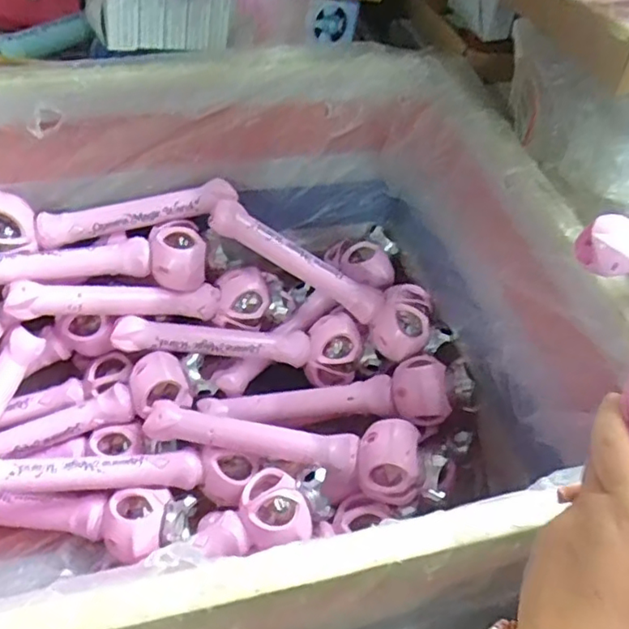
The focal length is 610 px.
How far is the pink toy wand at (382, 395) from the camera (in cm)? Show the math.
Edge pixels: (199, 401), (470, 400)
True span ≈ 35.8 cm
Span in the image = √((470 - 199)² + (401 - 400)²) = 271 px
Depth = focal length · true span / span in the image = 610 · 35.8 / 271 = 80.6 cm
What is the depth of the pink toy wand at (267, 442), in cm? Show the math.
Edge pixels: (142, 431), (417, 453)
True span ≈ 33.2 cm
Span in the image = √((417 - 142)² + (453 - 431)²) = 276 px
Depth = focal length · true span / span in the image = 610 · 33.2 / 276 = 73.4 cm
